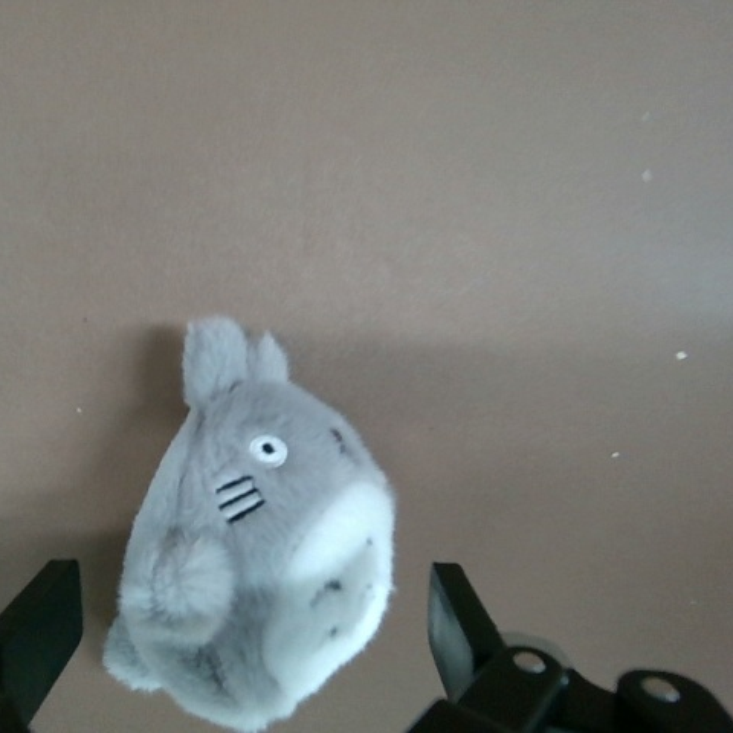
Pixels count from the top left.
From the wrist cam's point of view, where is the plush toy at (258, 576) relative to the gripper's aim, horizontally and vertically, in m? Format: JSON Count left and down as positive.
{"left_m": -0.003, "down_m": -0.017}

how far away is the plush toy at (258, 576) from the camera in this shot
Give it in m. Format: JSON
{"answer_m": 0.137}

